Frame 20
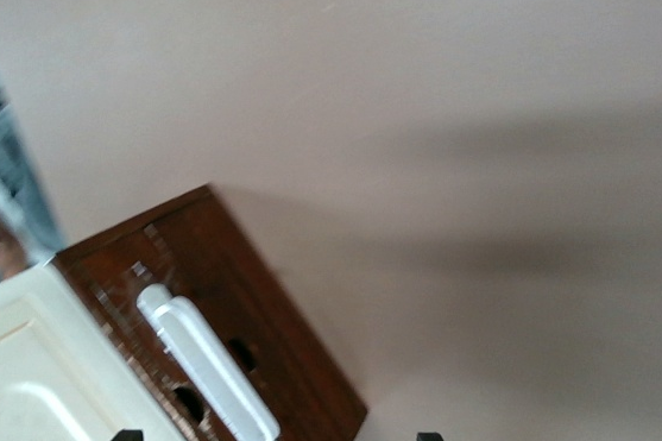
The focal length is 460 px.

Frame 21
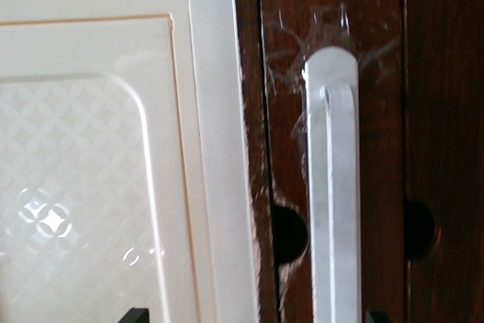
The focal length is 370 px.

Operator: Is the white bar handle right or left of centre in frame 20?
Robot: left
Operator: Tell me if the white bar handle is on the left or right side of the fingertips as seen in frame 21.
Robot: right
